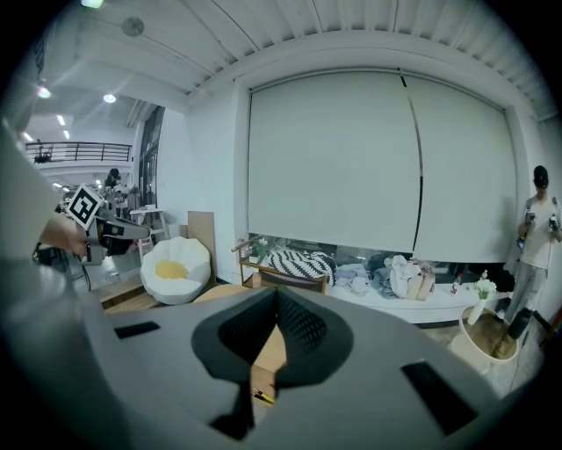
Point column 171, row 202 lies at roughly 2.04 m from the camera.
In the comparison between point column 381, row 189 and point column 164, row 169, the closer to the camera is point column 381, row 189.
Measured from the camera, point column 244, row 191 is 1.48 m away.
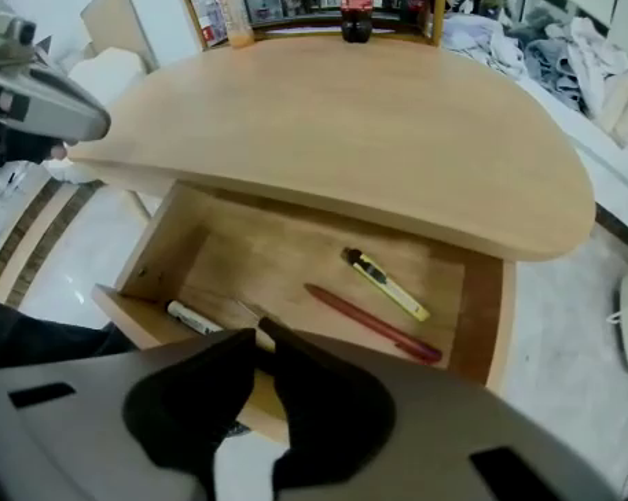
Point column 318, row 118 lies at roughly 0.17 m from the camera.
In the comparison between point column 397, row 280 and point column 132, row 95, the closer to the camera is point column 397, row 280.
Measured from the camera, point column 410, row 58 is 0.26 m away.
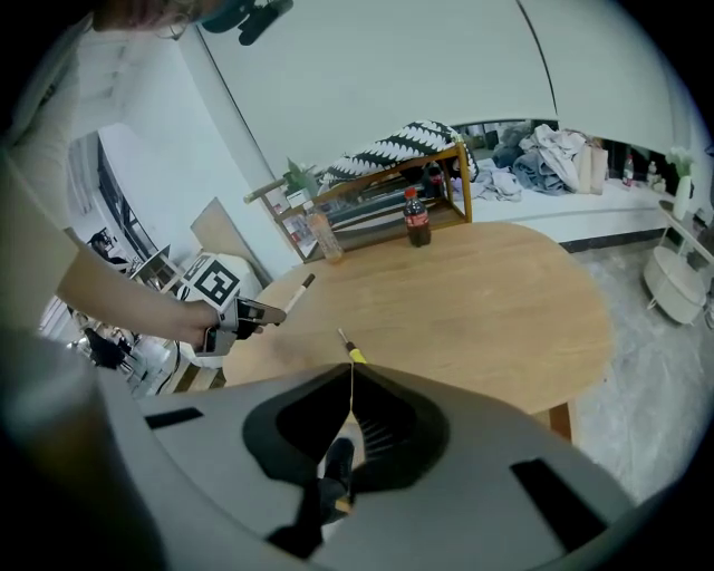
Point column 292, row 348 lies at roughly 0.37 m from the camera.
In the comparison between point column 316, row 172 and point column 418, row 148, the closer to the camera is point column 418, row 148.
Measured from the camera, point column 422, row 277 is 0.37 m away.
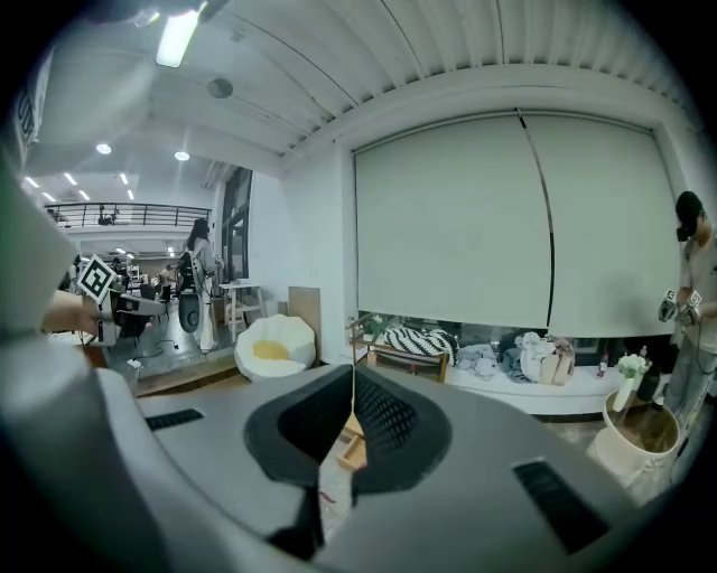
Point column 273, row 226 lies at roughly 2.40 m from the camera.
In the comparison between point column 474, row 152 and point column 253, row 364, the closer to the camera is point column 474, row 152.
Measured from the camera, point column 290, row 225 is 2.13 m away.
